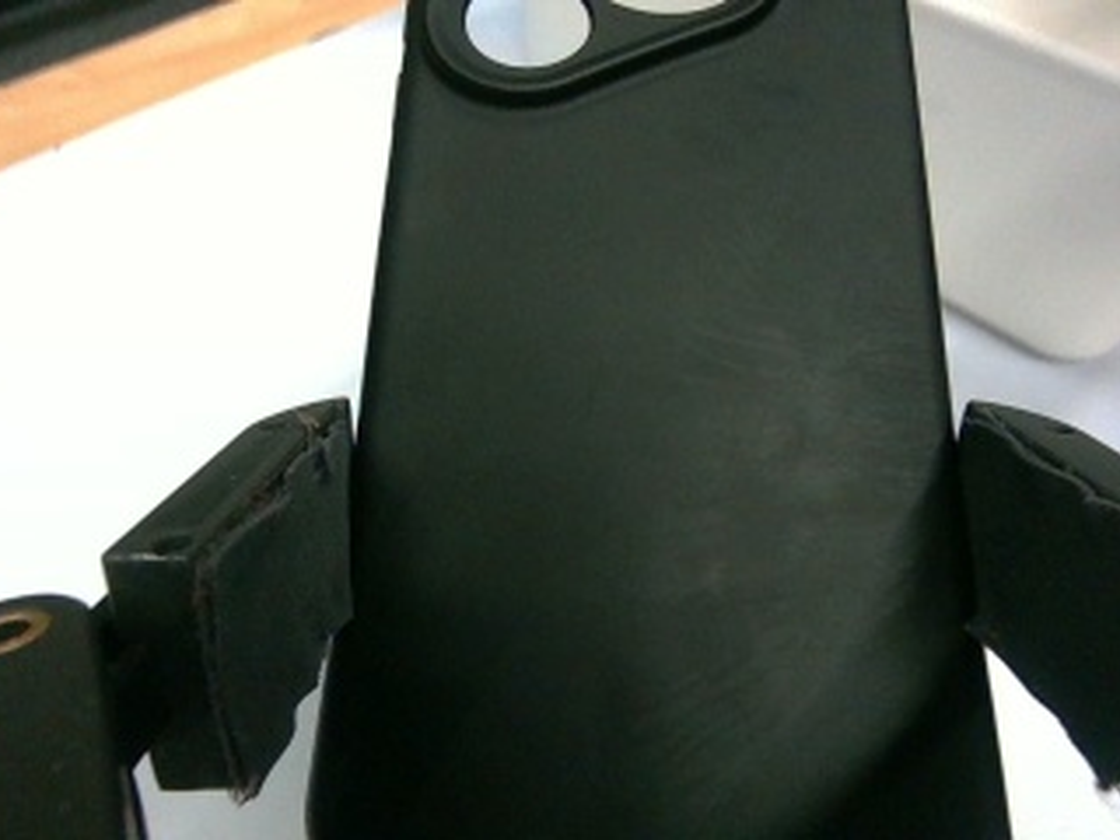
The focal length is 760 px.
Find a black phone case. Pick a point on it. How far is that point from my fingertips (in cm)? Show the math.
Where the fingertips would meet: at (646, 471), depth ≈ 11.4 cm
Black phone case: at (656, 656), depth ≈ 8.3 cm
Ahead = object depth − fingertip depth = 8.3 − 11.4 = -3.1 cm
Right of the fingertips ≈ -0.1 cm
Down from the fingertips ≈ 1.8 cm
Distance = √(ahead² + right² + down²) = √((-3.1)² + (-0.1)² + 1.8²) = 3.6 cm
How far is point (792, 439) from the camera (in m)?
0.09
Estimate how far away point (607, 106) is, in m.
0.10
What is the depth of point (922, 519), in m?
0.09
